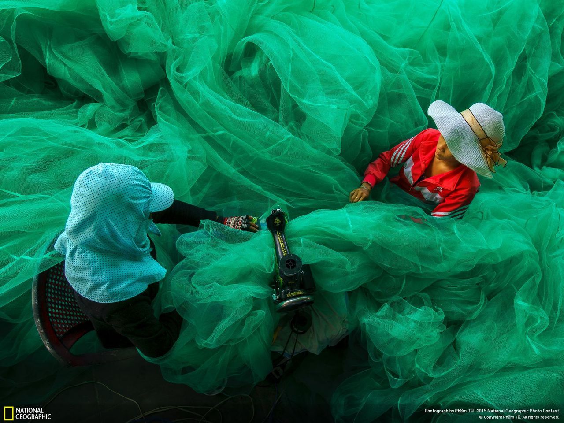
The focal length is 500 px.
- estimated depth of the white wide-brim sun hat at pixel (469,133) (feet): 7
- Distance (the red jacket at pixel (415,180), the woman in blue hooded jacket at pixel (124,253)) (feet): 4
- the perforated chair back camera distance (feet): 6
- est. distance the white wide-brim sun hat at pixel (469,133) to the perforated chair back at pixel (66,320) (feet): 6
